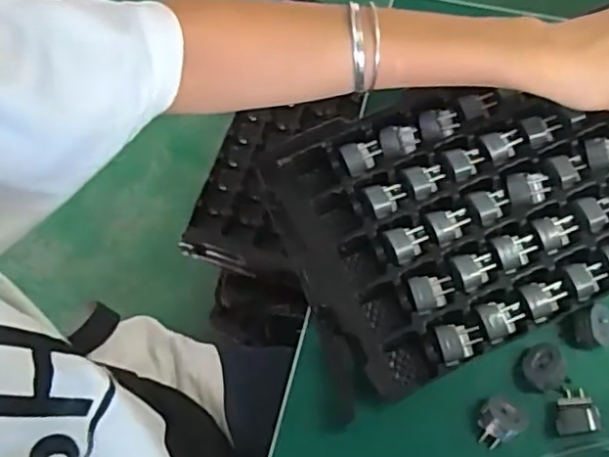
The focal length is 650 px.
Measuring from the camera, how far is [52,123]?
1.040 ft

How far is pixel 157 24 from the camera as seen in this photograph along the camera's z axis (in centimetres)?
35.3

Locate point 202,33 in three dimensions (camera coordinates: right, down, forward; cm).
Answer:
(-5.6, -10.9, 37.0)

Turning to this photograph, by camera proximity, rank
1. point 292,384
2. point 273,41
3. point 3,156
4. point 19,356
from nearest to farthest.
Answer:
point 19,356
point 3,156
point 273,41
point 292,384

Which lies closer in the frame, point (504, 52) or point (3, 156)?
point (3, 156)

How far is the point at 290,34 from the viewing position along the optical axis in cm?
38.8

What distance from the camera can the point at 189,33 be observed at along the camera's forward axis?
0.37 m

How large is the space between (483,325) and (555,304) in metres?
0.05

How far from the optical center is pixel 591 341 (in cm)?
41.8

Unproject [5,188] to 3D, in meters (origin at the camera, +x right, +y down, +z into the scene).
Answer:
(-0.144, -0.020, 0.332)

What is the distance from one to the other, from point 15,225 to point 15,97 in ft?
0.31

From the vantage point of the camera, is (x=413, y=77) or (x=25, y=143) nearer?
(x=25, y=143)

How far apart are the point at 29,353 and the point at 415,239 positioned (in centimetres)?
26.1

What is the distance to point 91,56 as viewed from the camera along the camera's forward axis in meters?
0.33

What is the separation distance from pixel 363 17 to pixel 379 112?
10.1 cm

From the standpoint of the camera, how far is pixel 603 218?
1.447ft

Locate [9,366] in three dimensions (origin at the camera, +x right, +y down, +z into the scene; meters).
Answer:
(-0.114, 0.053, 0.267)

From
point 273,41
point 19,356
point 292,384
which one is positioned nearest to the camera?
point 19,356

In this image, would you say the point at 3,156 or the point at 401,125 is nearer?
the point at 3,156

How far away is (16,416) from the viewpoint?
0.864 feet

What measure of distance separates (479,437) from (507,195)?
16.8 centimetres

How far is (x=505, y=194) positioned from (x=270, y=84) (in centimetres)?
18.5

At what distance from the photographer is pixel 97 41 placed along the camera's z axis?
0.33 meters
